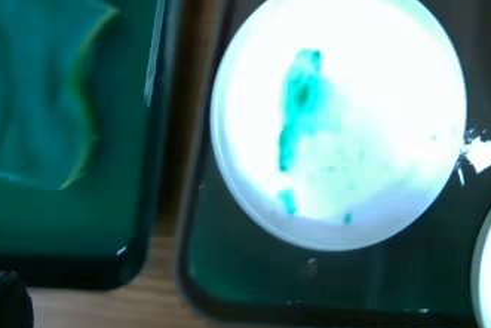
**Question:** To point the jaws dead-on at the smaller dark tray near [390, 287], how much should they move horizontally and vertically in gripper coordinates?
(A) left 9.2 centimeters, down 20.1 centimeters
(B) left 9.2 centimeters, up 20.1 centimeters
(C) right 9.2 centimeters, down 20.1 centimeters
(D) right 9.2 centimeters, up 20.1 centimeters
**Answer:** (C)

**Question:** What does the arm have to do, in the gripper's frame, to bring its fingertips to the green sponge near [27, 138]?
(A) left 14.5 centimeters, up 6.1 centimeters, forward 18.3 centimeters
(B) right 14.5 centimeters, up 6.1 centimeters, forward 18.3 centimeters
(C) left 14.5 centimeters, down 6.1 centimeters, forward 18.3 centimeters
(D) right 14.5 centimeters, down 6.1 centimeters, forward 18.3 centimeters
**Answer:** (C)

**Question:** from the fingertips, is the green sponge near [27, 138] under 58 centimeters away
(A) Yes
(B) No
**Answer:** (A)

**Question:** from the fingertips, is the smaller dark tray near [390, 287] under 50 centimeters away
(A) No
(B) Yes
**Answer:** (B)

